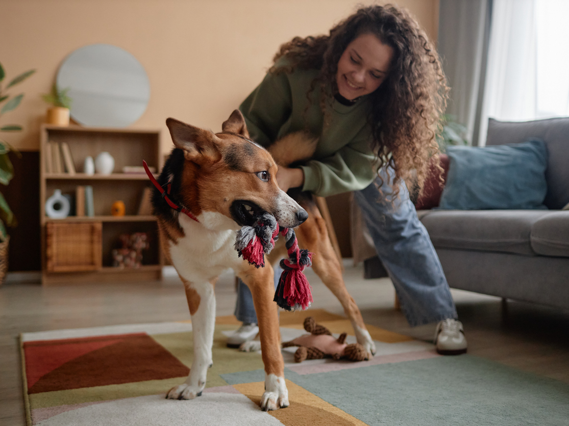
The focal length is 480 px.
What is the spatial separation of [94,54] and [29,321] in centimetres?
251

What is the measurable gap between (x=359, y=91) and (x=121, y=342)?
1357mm

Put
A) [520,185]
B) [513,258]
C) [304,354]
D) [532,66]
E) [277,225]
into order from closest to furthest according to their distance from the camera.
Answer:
[277,225] → [304,354] → [513,258] → [520,185] → [532,66]

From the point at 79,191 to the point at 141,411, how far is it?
9.76ft

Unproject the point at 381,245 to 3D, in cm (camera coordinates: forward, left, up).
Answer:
(205, -41, -14)

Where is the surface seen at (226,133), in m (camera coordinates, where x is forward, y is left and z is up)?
(1.31, 0.16, 0.22)

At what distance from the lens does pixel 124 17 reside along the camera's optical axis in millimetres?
4153

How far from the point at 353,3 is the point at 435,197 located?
107 inches

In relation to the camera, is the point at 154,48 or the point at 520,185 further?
the point at 154,48

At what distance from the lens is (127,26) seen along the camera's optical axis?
4165 millimetres

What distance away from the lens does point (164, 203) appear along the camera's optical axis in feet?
4.38

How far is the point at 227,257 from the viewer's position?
1.29 m

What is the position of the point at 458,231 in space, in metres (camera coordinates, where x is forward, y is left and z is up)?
(2.28, -0.83, -0.09)

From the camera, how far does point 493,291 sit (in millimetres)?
2093

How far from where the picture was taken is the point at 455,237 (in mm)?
2292

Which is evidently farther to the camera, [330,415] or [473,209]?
[473,209]

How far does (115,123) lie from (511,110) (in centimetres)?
335

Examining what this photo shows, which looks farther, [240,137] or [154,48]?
[154,48]

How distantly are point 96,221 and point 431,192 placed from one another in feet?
8.29

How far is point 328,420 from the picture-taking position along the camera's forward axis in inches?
46.8

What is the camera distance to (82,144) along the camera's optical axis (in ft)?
13.4

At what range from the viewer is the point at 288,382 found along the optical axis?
1.47 meters

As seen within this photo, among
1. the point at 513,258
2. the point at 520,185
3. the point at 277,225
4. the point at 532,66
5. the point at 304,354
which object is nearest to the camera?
the point at 277,225
